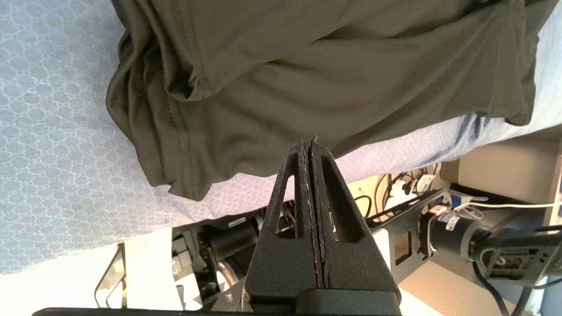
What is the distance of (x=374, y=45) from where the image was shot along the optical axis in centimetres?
25.3

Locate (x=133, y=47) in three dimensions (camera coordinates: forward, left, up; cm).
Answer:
(15.4, 8.1, 6.3)

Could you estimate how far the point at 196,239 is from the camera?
64.7cm

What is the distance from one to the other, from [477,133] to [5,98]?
55.4 cm

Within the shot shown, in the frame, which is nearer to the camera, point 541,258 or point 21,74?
point 21,74

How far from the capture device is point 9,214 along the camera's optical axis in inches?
6.62

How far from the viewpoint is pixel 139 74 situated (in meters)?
0.167

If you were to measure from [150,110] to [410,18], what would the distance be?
24.4 centimetres

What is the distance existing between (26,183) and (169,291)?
18.57 inches

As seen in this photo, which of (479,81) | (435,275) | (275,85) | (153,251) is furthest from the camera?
(435,275)

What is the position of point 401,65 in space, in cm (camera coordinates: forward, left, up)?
(27.9, -11.9, 9.7)

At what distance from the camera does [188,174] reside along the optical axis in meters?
0.195

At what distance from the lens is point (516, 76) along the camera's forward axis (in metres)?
0.383

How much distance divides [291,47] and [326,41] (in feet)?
0.166

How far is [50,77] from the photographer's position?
15.7 cm

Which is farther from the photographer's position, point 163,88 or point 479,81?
point 479,81

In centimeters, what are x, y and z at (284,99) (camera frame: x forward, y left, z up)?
(23.5, -0.2, 5.2)

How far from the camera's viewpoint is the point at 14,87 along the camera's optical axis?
151mm

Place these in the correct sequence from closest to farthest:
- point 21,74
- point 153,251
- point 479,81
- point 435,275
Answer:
point 21,74
point 479,81
point 153,251
point 435,275

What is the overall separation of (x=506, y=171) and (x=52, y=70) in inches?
58.54

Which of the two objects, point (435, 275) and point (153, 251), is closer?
point (153, 251)

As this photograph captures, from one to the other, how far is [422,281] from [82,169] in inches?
50.66

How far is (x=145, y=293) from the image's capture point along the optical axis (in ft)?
1.799
